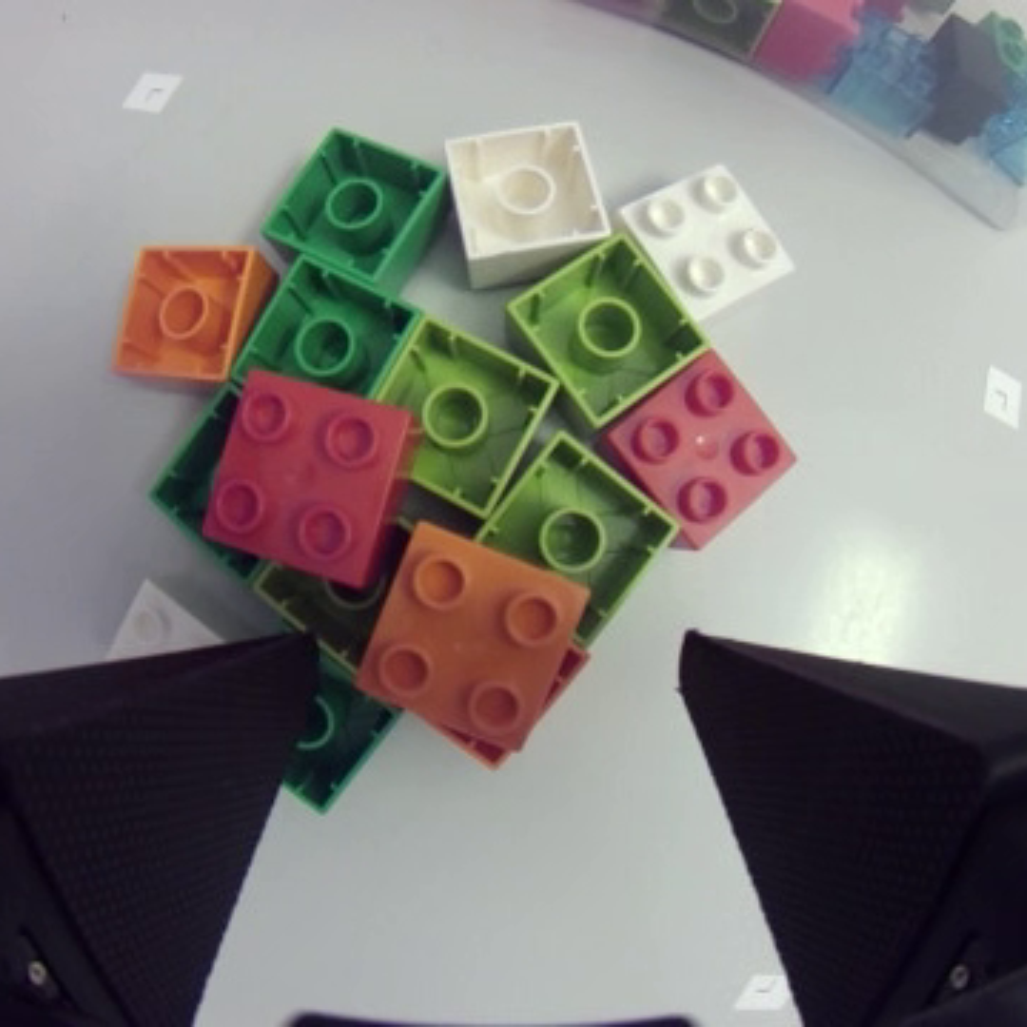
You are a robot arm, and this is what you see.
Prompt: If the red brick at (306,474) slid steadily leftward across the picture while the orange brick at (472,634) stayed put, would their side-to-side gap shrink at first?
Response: no

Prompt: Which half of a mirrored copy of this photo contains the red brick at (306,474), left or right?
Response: right

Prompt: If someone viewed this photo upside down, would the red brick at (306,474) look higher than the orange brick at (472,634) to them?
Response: no

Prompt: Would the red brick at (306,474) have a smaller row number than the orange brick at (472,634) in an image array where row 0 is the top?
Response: yes

